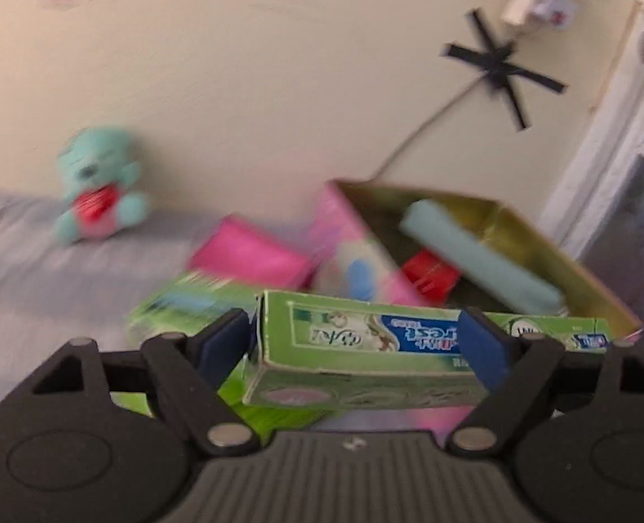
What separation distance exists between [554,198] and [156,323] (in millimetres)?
655

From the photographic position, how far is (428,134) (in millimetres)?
485

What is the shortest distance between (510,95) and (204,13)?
39.4 centimetres

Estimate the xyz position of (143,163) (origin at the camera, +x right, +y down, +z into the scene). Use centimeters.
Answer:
(-18.7, -9.8, 39.6)

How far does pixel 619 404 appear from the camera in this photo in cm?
6.1

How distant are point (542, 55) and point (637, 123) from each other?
0.231 meters

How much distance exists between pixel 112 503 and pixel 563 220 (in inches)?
29.30

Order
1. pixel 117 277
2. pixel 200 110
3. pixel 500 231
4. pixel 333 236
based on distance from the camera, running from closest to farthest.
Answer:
1. pixel 117 277
2. pixel 200 110
3. pixel 333 236
4. pixel 500 231

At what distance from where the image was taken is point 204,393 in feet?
0.253

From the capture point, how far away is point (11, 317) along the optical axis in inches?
9.77

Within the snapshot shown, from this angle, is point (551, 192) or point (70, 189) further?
point (551, 192)

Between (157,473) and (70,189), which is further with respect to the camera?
(70,189)

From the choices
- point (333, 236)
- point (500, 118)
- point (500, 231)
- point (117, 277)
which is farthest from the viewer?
point (500, 231)

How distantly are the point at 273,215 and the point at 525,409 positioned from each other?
44.0 centimetres

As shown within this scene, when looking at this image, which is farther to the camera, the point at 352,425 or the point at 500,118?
the point at 500,118

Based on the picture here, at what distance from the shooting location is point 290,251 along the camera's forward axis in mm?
349

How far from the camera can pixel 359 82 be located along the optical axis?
415 millimetres

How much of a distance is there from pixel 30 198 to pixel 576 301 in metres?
0.668

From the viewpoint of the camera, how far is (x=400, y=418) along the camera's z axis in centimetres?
29.5

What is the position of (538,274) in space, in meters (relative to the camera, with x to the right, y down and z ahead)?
(0.303, 0.023, 0.530)

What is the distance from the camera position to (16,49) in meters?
0.274

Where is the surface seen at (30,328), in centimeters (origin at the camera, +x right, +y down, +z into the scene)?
(-21.6, 5.5, 25.0)

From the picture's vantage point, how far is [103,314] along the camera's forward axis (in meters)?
0.290
